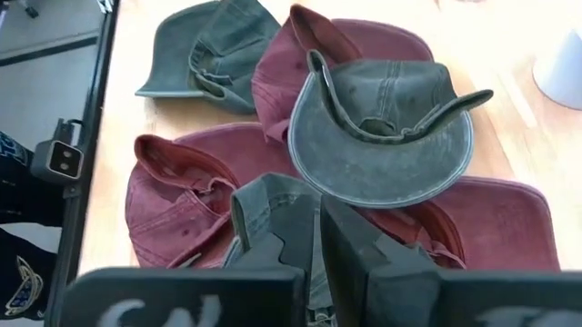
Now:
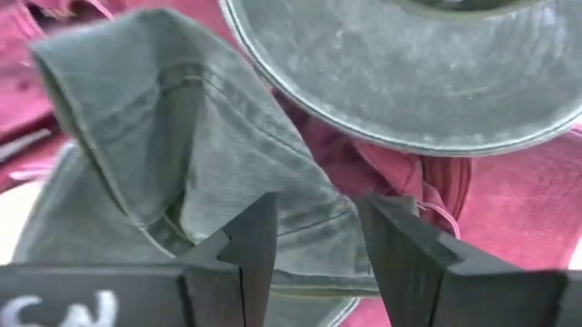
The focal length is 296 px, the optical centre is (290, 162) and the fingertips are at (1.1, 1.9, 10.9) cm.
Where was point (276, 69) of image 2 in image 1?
[322, 185]
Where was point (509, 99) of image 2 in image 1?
[431, 173]
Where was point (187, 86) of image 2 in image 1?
[280, 206]
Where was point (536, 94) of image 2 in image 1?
[442, 169]
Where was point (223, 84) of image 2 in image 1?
[299, 199]
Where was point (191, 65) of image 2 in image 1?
[282, 195]
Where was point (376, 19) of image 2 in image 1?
[363, 156]
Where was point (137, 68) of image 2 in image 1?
[262, 199]
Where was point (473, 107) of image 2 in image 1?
[416, 181]
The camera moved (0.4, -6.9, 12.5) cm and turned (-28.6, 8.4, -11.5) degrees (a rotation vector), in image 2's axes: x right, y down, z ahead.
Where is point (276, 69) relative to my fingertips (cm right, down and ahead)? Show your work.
In image 1: (322, 185)
Lens distortion: small
With the camera's turn undone = (322, 185) rotated by (28.6, -8.4, 11.5) degrees = (289, 32)
Disparity in y = 32 - 69 = -37 px
Pixels from centre = 32 - 162 = -130 px
Depth = (focal length · move down - pixels from centre · move ahead) / disparity = (296 · (-6.9) - (-130) · 12.5) / (-37) = (-2042.4 - (-1625)) / (-37) = -417.4 / (-37) = 11.3 cm
Right of the camera = (x - centre x) · depth / focal length = (276 - 290) · 11.3 / 296 = -0.5 cm
Down from the camera = (y - centre y) · depth / focal length = (69 - 162) · 11.3 / 296 = -3.6 cm
Offset = (right, down, depth) - fingertips = (-0.5, -3.6, 11.3) - (1.1, 1.9, 10.9) = (-1.6, -5.5, 0.4) cm
If I closed now, would that point be between the fingertips? no
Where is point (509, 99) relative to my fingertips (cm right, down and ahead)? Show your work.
In image 1: (431, 173)
Lens distortion: small
With the camera's turn undone = (431, 173) rotated by (28.6, -8.4, 11.5) degrees = (400, 46)
Disparity in x = 400 - 509 = -109 px
Pixels from centre = 400 - 290 = 110 px
Depth = (focal length · move right - pixels from centre · move ahead) / disparity = (296 · 0.4 - 110 · 12.5) / (-109) = (118.4 - 1375) / (-109) = -1256.6 / (-109) = 11.5 cm
Right of the camera = (x - centre x) · depth / focal length = (509 - 290) · 11.5 / 296 = 8.5 cm
Down from the camera = (y - centre y) · depth / focal length = (99 - 162) · 11.5 / 296 = -2.4 cm
Offset = (right, down, depth) - fingertips = (8.5, -2.4, 11.5) - (1.1, 1.9, 10.9) = (7.4, -4.3, 0.6) cm
If I closed now, would that point be between the fingertips? no
